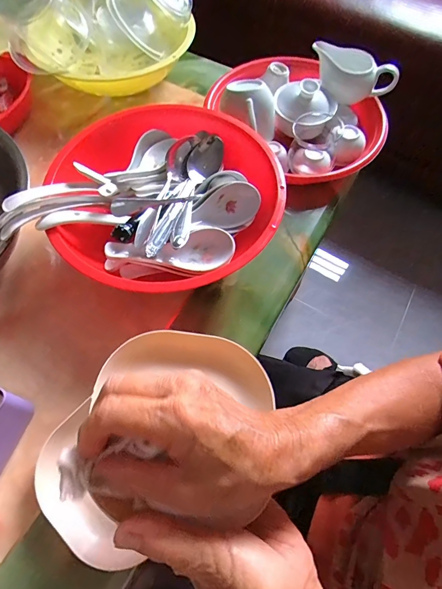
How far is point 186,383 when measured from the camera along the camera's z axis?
19.8cm

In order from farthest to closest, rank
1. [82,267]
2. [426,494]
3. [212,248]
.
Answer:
[212,248]
[82,267]
[426,494]

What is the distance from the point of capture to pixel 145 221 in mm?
346

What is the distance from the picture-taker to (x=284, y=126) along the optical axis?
480 millimetres

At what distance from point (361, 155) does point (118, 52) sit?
42.2 centimetres

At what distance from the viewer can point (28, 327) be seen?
37.8 cm

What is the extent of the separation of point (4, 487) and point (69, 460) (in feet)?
0.57

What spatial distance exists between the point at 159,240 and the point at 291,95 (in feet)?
0.95

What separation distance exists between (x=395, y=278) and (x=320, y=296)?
236 millimetres

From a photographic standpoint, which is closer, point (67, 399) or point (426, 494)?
point (426, 494)

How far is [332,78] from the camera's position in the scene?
49.9 cm

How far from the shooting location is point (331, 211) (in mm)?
450

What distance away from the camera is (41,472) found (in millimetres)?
291

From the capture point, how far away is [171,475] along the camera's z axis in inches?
7.30

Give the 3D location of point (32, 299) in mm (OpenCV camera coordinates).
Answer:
(-211, 5, 390)

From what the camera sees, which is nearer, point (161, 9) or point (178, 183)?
point (178, 183)

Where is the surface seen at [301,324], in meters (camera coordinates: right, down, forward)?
(0.207, 0.078, 0.893)

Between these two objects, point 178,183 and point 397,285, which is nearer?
point 178,183

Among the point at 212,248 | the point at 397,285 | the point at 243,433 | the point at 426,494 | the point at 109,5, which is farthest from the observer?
the point at 397,285

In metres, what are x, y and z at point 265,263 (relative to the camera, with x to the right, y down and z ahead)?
(0.053, -0.038, 0.416)

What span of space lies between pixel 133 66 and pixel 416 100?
19.48 inches

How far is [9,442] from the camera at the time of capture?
1.000ft

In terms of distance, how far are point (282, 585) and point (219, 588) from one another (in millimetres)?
35
